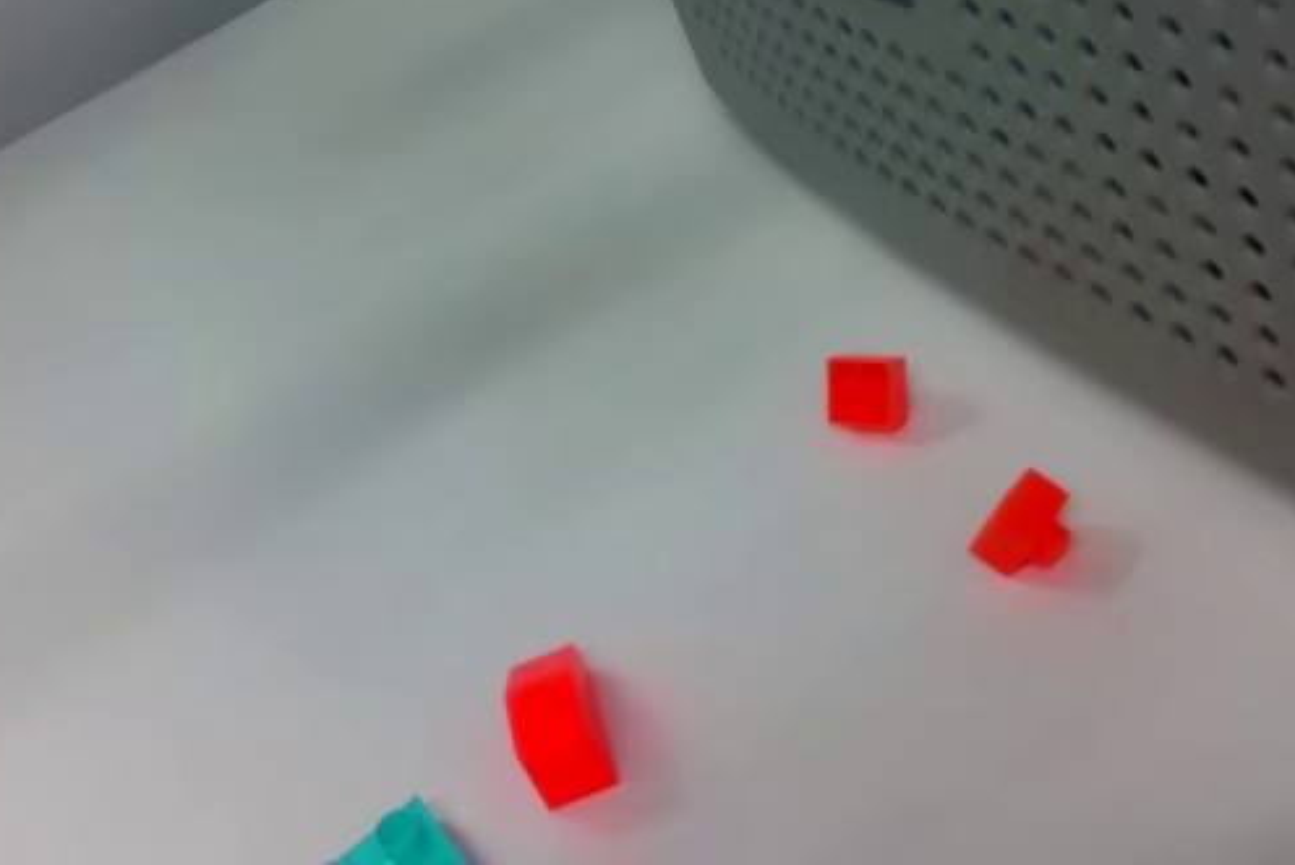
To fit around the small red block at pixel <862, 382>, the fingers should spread 1.8 cm.
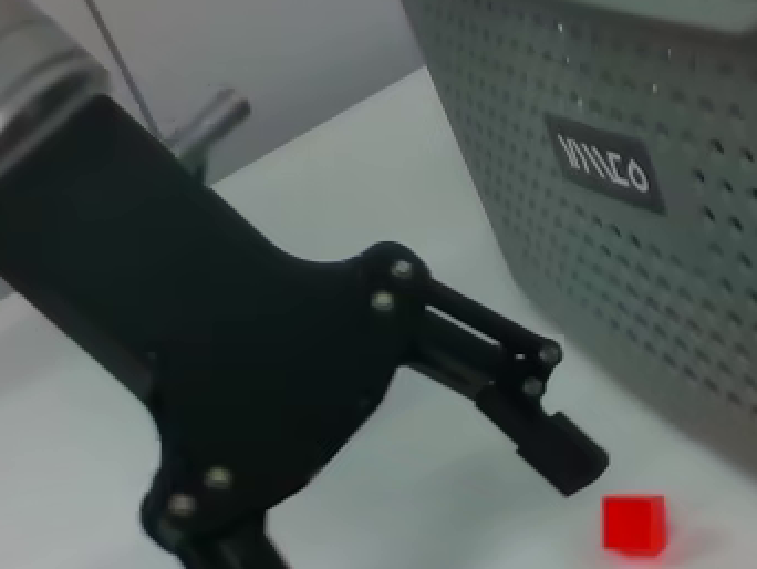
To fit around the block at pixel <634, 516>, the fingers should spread 1.8 cm.
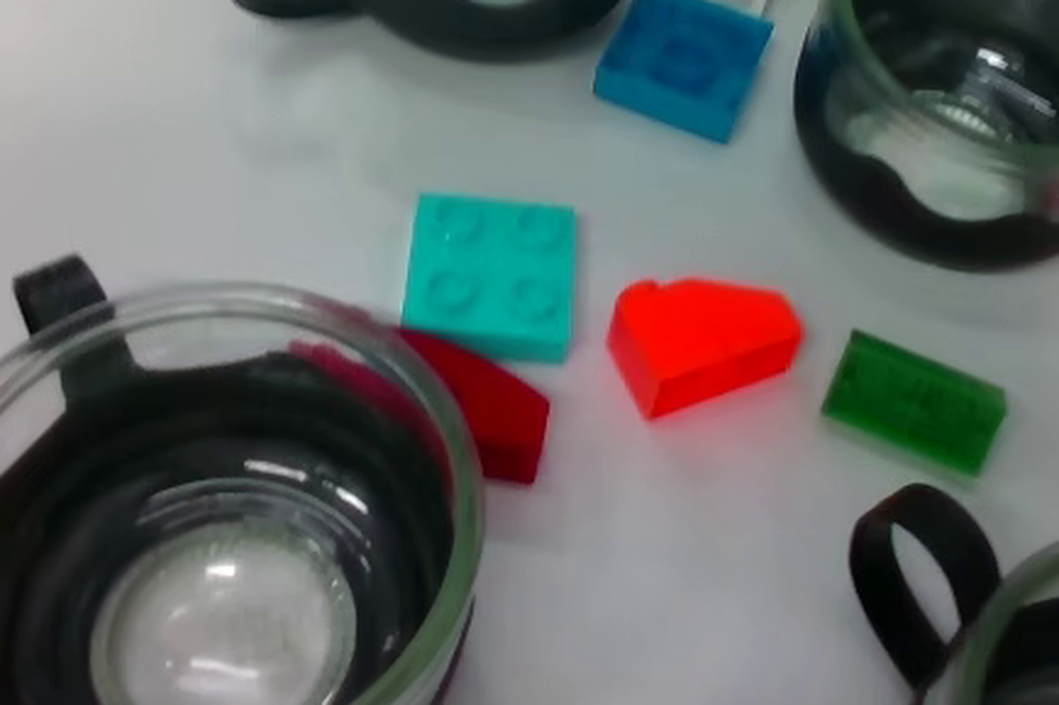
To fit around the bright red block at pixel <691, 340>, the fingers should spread 2.2 cm.
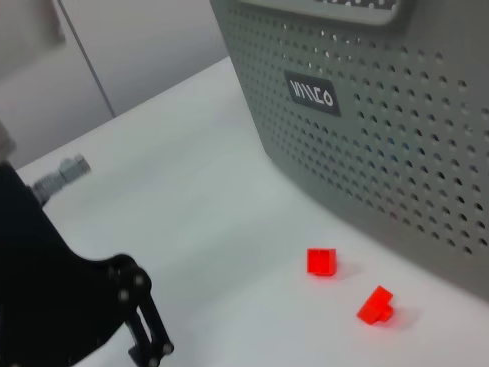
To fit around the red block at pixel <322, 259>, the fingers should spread 1.8 cm.
